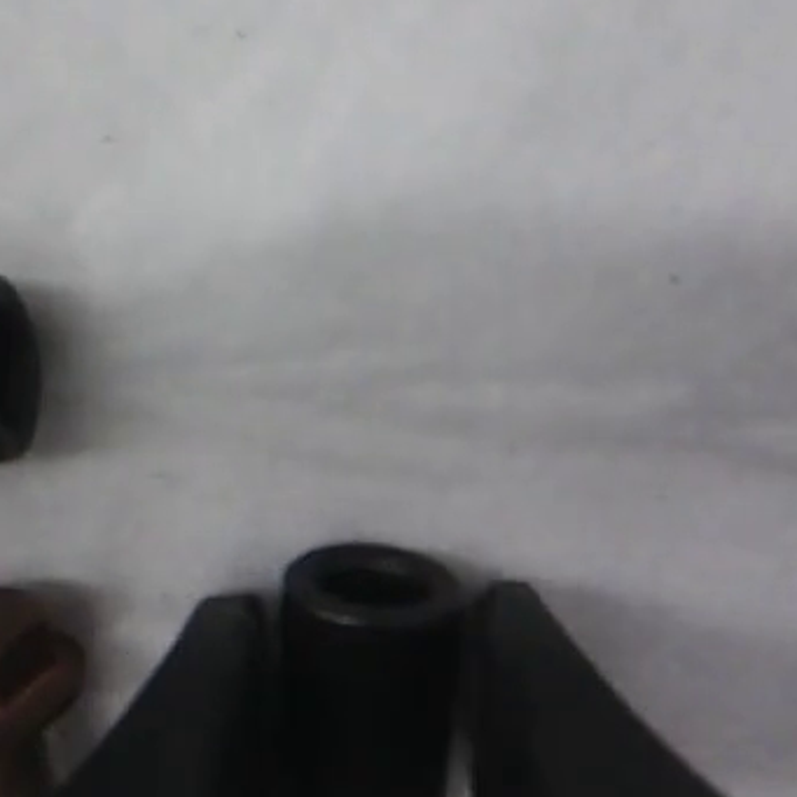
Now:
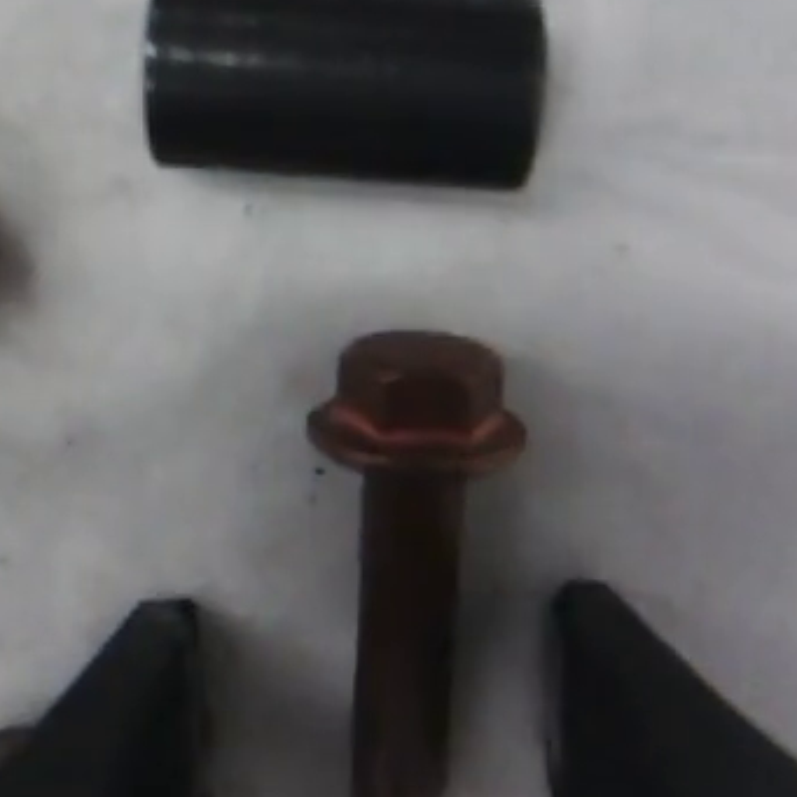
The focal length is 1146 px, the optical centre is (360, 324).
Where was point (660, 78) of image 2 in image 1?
[170, 310]
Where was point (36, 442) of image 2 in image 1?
out of view
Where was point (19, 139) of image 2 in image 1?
out of view
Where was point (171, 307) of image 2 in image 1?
out of view
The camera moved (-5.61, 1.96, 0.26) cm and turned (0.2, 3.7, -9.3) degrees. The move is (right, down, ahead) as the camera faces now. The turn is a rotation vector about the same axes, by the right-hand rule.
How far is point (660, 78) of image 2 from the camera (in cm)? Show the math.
Same point in image 1: (170, 310)
Lens distortion: small
Corrected for the turn = (170, 310) rotated by (-0.2, -3.7, 9.3) degrees = (98, 277)
Disparity in x = 98 - 660 = -562 px
Pixels from centre = 98 - 360 = -262 px
Depth = (focal length * move right - pixels from centre * move ahead) / disparity = (1146 * (-5.61) - (-262) * 0.26) / (-562) = (-6429.06 - (-68.12)) / (-562) = -6360.94 / (-562) = 11.3 cm
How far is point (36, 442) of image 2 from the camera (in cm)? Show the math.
Same point in image 1: out of view, so can't triangulate
Depth by eye ~ 11.8 cm
